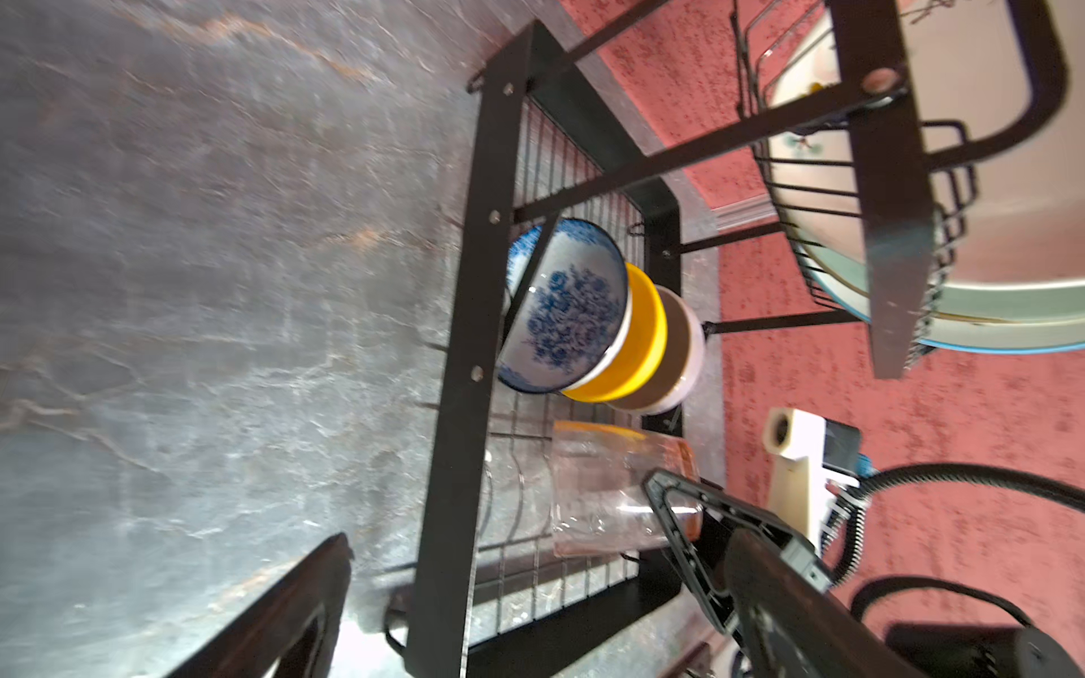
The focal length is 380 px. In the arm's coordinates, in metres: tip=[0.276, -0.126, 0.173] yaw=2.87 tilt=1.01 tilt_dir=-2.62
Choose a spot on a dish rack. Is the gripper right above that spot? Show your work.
Dish rack: at (608, 177)
Spot straight below the gripper: (299, 481)
Offset right in the picture ≈ 0.084 m
Offset up in the picture ≈ 0.144 m
Picture right, in the arm's axes = (cos(yaw), sin(yaw)) = (cos(2.87), sin(2.87)) = (-0.963, 0.268)
Picture up, in the arm's axes = (-sin(yaw), cos(yaw)) = (-0.268, -0.963)
Move = offset right · picture right + offset up · picture up = 0.084 · (-0.963, 0.268) + 0.144 · (-0.268, -0.963) = (-0.119, -0.116) m
New position = tip + move = (0.276, -0.126) + (-0.119, -0.116) = (0.157, -0.242) m
Length of the move = √((-0.119)² + (-0.116)²) = 0.166 m
Lined up (within 0.02 m)? 0.166 ≥ 0.02, so no
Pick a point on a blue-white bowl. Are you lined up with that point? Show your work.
Blue-white bowl: at (567, 335)
Spot straight below the gripper: (299, 481)
Offset right in the picture ≈ 0.160 m
Offset up in the picture ≈ 0.088 m
Picture right, in the arm's axes = (cos(yaw), sin(yaw)) = (cos(2.87), sin(2.87)) = (-0.963, 0.268)
Picture up, in the arm's axes = (-sin(yaw), cos(yaw)) = (-0.268, -0.963)
Move = offset right · picture right + offset up · picture up = 0.160 · (-0.963, 0.268) + 0.088 · (-0.268, -0.963) = (-0.178, -0.042) m
New position = tip + move = (0.276, -0.126) + (-0.178, -0.042) = (0.098, -0.168) m
Length of the move = √((-0.178)² + (-0.042)²) = 0.183 m
Lined up (within 0.02 m)? 0.183 ≥ 0.02, so no
